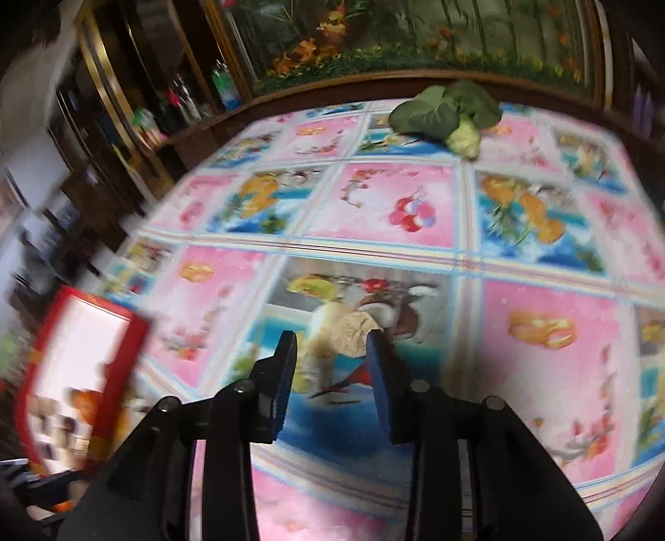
Could you estimate how far the spot at (383, 449) is from the camera?
A: 17.6 centimeters B: 5.8 centimeters C: 10.1 centimeters
C
I'd like to know the distance between the spot at (209, 405) and the spot at (389, 310).
A: 4.1 centimeters B: 6.8 centimeters C: 11.2 centimeters D: 18.5 centimeters
C
Let me know the depth of the spot at (164, 111).
A: 67.6 centimeters B: 109.4 centimeters
B
What distance is the spot at (190, 80) from the camera at?
A: 16.9 centimeters B: 113.3 centimeters C: 60.0 centimeters D: 31.8 centimeters
B
What's the depth of the spot at (242, 322) in this frame?
A: 17.3 centimeters B: 26.7 centimeters
A
Depth to the spot at (209, 405), please.
A: 35.0 centimeters B: 20.5 centimeters C: 7.0 centimeters D: 12.0 centimeters
C
